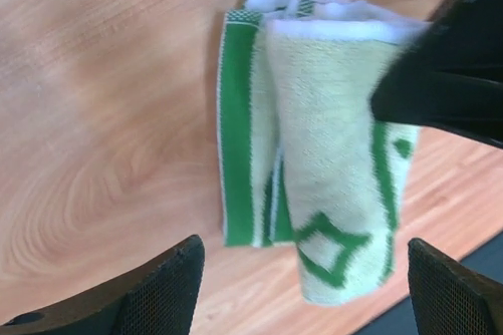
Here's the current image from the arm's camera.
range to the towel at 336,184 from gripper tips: 3.0 centimeters
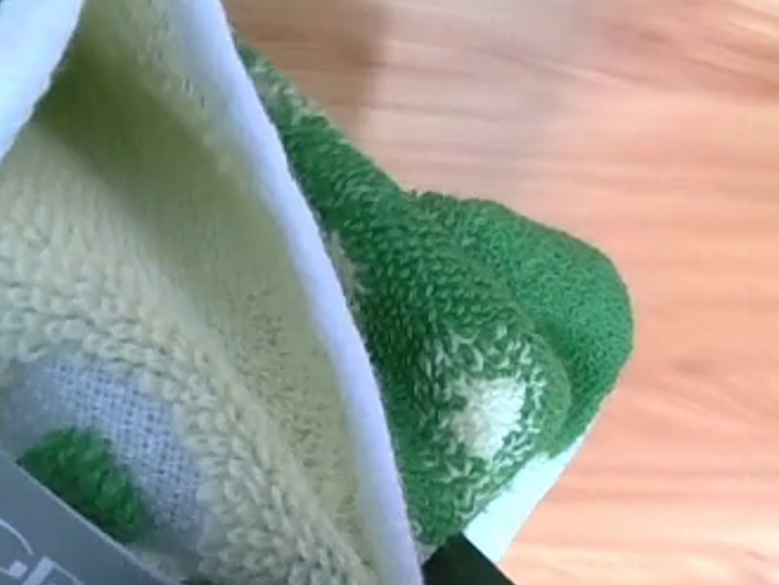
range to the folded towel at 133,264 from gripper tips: 6.9 centimeters
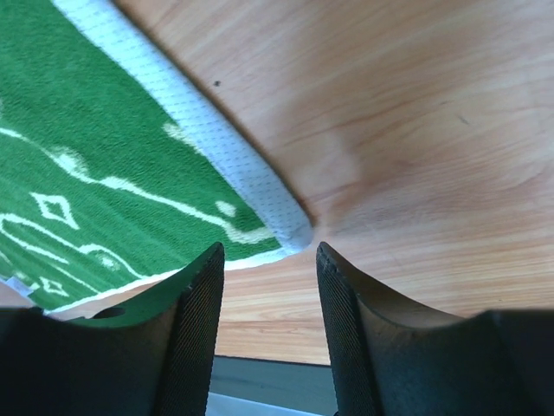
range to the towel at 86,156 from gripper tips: 10.2 centimeters
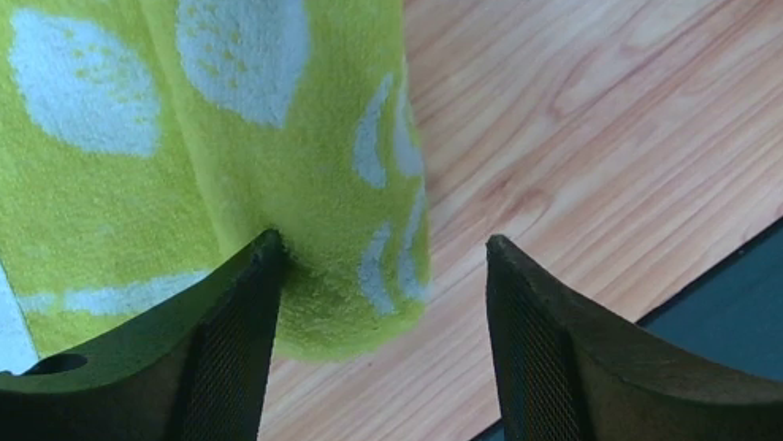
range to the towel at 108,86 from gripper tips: 7.5 centimeters
